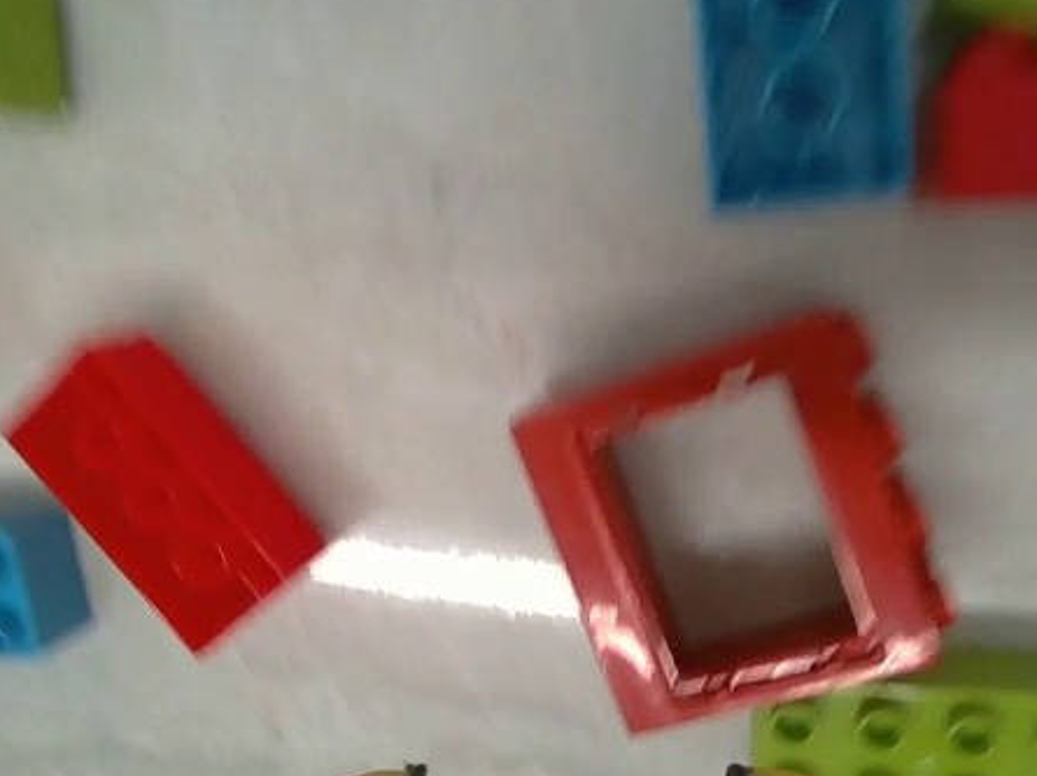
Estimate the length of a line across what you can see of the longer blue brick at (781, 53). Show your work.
True size: about 3.1 cm
Edge pixels: (704, 59), (908, 45)
Size in pixels = sqrt((908 - 704)^2 + (59 - 45)^2) = 204 px
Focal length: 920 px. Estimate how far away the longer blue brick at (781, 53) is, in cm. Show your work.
Distance = focal length * true size / size in pixels = 920 * 3.1 / 204 = 14.0 cm
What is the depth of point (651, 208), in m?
0.17
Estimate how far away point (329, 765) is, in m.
0.23
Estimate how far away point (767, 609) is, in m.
0.19
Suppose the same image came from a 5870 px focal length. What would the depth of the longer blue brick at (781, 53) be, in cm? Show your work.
Distance = focal length * true size / size in pixels = 5870 * 3.1 / 204 = 89.2 cm
